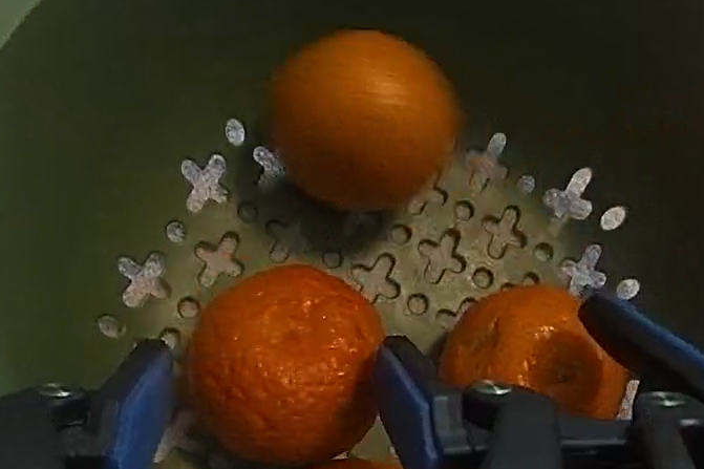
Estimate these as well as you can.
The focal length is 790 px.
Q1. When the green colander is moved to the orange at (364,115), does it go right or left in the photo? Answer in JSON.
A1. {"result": "right"}

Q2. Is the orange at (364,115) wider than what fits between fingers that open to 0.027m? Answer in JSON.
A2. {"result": true}

